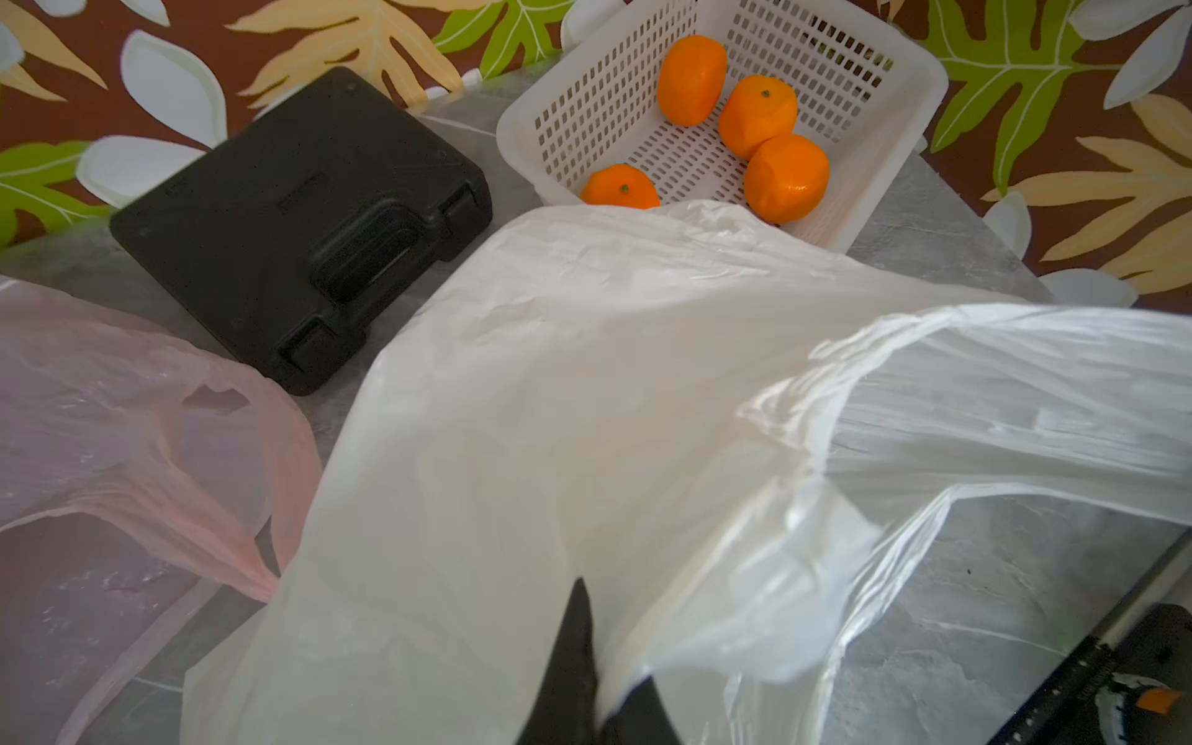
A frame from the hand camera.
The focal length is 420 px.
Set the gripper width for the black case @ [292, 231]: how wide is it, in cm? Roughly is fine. approx. 22 centimeters
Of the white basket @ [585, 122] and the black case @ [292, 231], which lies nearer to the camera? the black case
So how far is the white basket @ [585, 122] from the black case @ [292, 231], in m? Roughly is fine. approx. 0.27 meters
